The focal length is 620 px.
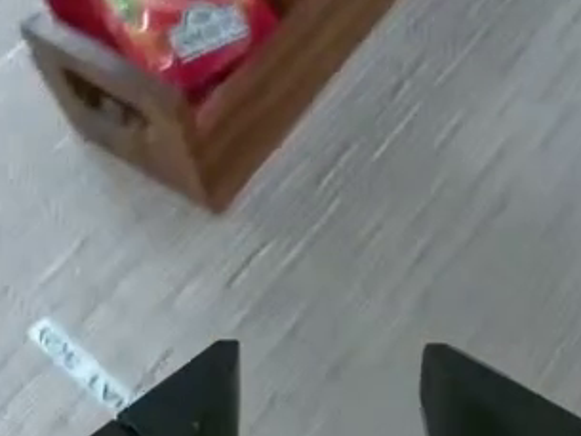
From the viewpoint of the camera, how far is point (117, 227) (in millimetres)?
250

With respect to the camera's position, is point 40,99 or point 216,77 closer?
point 216,77

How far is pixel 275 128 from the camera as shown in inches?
10.03

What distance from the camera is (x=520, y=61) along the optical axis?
10.93 inches

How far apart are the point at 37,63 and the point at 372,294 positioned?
155 millimetres

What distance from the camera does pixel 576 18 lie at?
288 millimetres

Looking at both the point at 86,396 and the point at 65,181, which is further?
the point at 65,181

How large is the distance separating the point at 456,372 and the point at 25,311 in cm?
19.3

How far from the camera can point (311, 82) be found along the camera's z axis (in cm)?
26.2

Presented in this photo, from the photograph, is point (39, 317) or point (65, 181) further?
point (65, 181)

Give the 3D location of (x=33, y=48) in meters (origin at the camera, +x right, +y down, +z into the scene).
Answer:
(-0.096, -0.063, 0.234)

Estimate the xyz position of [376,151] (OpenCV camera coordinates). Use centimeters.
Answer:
(3.5, -2.7, 26.0)

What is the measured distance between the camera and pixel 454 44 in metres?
0.28

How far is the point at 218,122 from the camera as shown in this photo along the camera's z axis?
0.22 meters

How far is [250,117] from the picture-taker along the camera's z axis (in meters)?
0.24

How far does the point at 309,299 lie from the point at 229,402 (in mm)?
144

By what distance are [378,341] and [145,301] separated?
8.9 centimetres

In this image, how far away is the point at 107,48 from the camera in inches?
8.50

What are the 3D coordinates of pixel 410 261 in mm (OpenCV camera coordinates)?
(46, 17, 236)

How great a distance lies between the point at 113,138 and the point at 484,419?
0.21m

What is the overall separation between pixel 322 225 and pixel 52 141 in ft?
0.41
